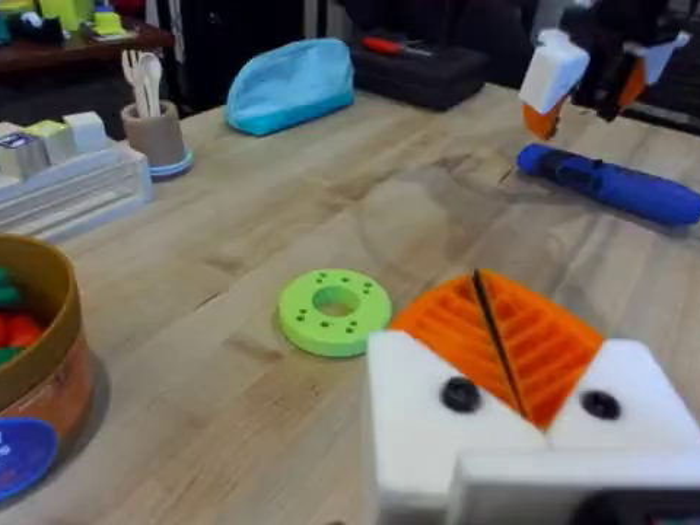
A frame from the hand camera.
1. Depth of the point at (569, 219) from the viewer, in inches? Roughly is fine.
Estimated at 23 inches.
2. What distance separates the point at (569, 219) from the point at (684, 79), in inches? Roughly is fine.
My estimate is 50 inches.
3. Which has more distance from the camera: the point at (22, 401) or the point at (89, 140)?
the point at (89, 140)
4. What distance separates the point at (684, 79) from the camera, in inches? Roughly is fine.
Maybe 60 inches.
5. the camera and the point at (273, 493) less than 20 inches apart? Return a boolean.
true
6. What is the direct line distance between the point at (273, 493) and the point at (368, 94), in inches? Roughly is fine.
Close to 28 inches.
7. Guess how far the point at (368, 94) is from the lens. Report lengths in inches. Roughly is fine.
Somewhere near 34 inches.
